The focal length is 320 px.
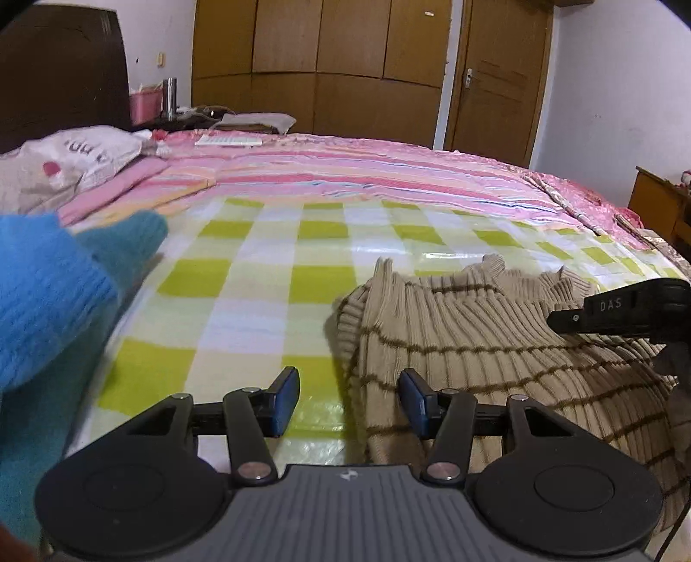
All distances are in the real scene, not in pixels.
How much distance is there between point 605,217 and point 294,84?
6.148ft

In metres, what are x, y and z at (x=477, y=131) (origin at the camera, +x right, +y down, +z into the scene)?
(1.148, -1.501, 2.415)

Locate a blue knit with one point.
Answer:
(48,298)

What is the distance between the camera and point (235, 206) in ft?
1.365

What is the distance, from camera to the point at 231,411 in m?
0.086

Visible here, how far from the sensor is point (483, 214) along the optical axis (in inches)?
19.54

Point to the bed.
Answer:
[259,277]

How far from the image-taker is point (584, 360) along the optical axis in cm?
19.1

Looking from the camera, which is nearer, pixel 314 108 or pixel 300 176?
pixel 300 176

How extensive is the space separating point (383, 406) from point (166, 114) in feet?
4.908

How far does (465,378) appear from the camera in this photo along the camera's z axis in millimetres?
167

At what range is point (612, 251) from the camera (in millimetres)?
461

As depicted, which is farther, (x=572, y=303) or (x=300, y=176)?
(x=300, y=176)

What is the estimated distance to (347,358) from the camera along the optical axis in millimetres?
190

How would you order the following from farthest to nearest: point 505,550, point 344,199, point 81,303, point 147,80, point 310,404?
point 147,80, point 344,199, point 310,404, point 81,303, point 505,550

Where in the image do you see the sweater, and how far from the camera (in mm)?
[497,346], 194 mm

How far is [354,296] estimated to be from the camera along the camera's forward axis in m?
0.213

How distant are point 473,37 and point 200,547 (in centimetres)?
311.3

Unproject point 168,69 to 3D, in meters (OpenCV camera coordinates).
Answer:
(-1.045, -1.343, 1.298)

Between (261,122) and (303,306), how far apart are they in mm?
1199
